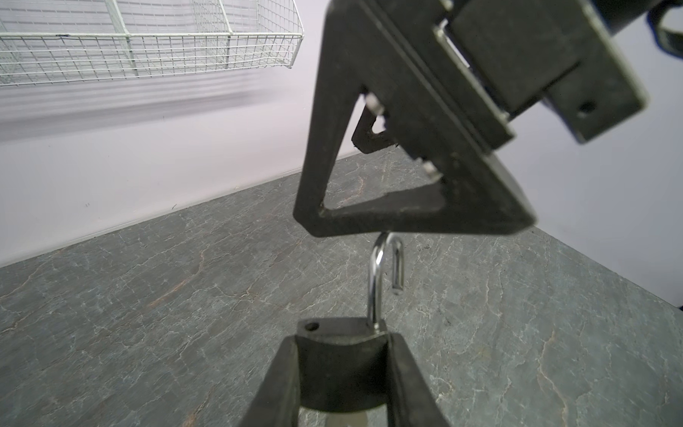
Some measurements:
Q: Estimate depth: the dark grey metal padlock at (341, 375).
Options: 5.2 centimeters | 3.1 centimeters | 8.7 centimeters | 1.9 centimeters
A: 8.7 centimeters
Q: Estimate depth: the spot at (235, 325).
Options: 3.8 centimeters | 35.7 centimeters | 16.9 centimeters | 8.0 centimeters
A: 35.7 centimeters
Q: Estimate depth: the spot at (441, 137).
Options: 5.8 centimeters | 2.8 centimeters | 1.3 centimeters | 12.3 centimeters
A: 5.8 centimeters
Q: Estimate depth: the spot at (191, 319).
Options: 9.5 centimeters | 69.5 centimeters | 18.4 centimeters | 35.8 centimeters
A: 35.8 centimeters
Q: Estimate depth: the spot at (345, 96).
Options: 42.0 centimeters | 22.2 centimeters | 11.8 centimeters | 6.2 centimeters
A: 6.2 centimeters
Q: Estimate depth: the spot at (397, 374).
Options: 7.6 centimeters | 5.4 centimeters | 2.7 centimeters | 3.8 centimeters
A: 7.6 centimeters
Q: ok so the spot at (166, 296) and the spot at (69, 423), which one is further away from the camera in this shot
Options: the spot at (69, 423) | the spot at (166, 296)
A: the spot at (166, 296)
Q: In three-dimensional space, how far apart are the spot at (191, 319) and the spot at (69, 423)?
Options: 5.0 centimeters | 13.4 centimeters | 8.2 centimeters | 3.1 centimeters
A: 13.4 centimeters
